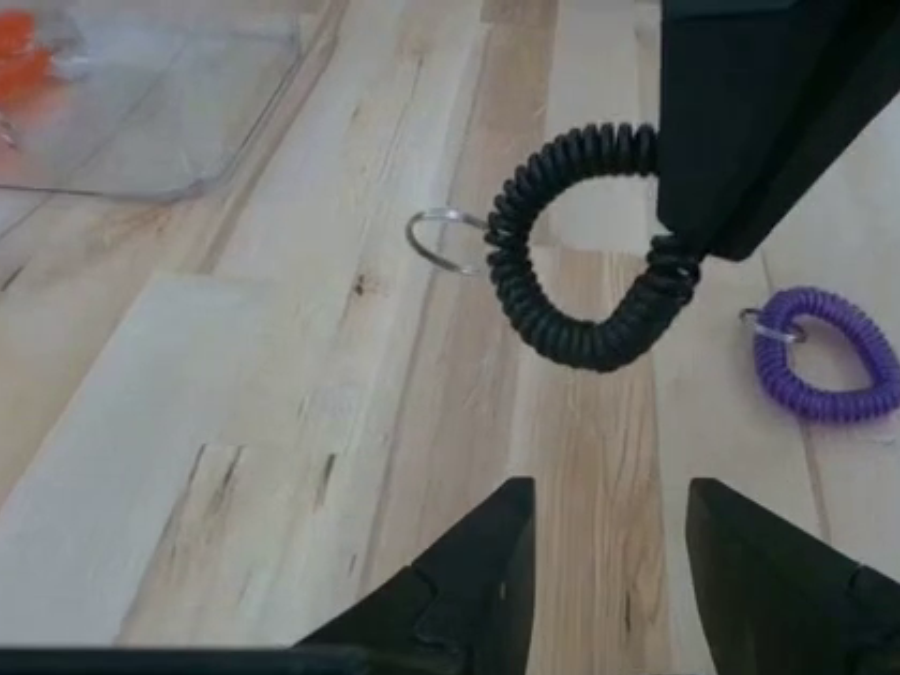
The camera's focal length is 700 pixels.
Q1. In a 180-degree rotated copy of this photo, is the gripper to the right of the purple spring keychain?
A1. Yes.

Q2. Horizontally speaking, is the purple spring keychain between the black coil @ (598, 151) and the right edge of the image?
A2. Yes.

Q3. Measuring distance in pixels from the image's bottom edge, which of the black coil or the purple spring keychain is closer?
A3. The purple spring keychain.

Q4. Assuming the purple spring keychain and the black coil were identical in real size, which would cover more pixels, the black coil or the purple spring keychain?
A4. The black coil.

Q5. A hand reaching in from which edge of the photo is less likely to knock the black coil, left or right?
A5. Left.

